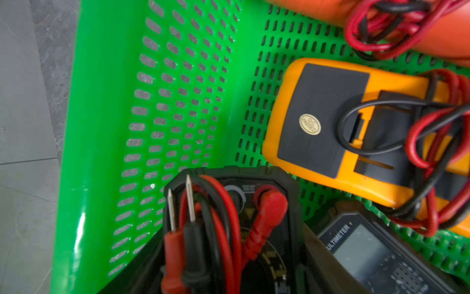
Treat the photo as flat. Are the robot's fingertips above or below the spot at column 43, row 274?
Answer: above
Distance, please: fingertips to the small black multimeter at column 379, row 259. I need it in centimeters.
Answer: about 7.6 centimeters
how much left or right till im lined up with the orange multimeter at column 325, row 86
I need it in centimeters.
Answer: right: 5.0 centimeters
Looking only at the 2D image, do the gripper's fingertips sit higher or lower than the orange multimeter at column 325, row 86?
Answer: lower
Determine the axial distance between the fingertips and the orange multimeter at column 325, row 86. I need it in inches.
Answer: about 1.2 inches
